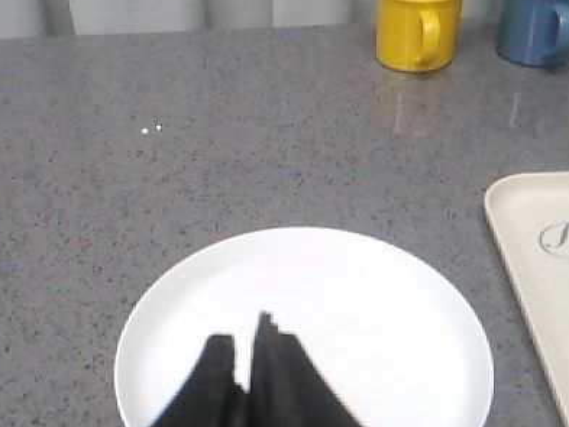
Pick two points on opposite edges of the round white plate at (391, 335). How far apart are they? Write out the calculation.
Real size: about 18.4 cm
Edges: (129, 317), (491, 375)
Size in pixels = sqrt((491 - 129)^2 + (375 - 317)^2) = 367 px
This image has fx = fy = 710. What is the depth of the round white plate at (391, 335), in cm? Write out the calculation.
Distance from the camera = focal length * real size / size in pixels = 710 * 18.4 / 367 = 35.6 cm
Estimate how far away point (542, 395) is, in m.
0.347
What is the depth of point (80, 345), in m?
0.391
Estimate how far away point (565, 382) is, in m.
0.348
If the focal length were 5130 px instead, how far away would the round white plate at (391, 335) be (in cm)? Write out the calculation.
Distance from the camera = focal length * real size / size in pixels = 5130 * 18.4 / 367 = 257.2 cm
